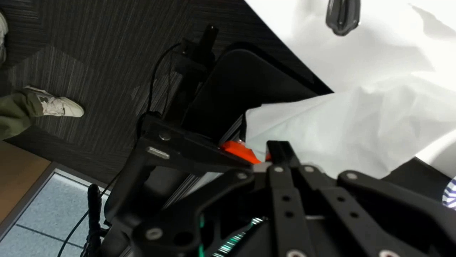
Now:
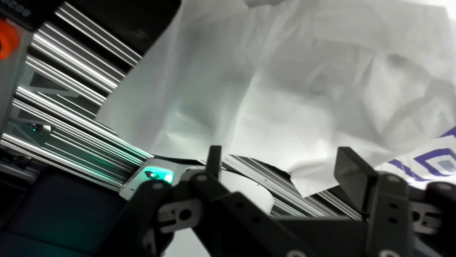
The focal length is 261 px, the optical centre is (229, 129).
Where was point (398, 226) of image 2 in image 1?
on the gripper
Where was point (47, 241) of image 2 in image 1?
out of view
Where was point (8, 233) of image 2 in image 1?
out of view
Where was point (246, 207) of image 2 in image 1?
on the gripper
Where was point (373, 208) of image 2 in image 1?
on the gripper
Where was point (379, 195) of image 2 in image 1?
on the gripper
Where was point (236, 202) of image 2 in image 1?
on the gripper
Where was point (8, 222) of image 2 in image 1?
out of view
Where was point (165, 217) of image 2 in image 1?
on the gripper
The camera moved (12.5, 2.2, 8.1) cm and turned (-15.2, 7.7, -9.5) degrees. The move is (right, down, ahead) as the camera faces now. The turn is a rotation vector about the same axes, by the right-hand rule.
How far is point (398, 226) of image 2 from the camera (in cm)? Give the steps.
In image 1: it moves with the camera, so can't triangulate
Depth by eye: about 8.2 cm
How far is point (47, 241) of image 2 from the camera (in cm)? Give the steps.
In image 1: out of view, so can't triangulate
Depth by eye: about 32.0 cm
